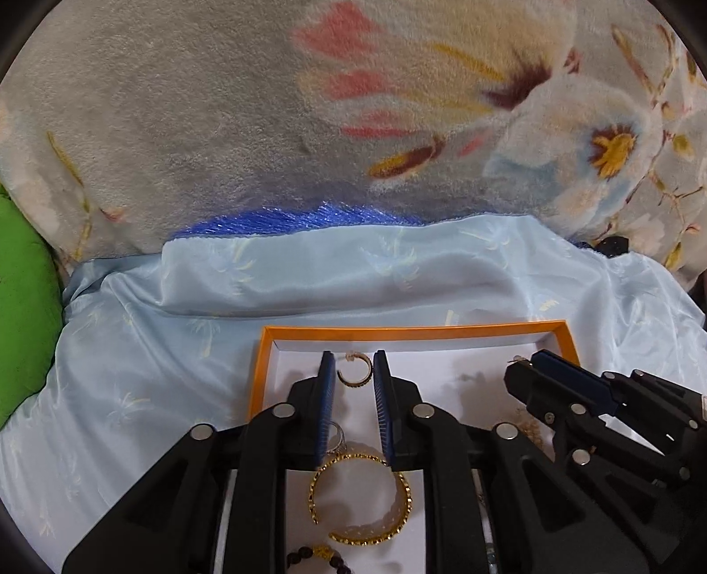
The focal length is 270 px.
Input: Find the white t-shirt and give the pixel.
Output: white t-shirt not visible
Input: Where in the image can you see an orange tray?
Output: [258, 377]
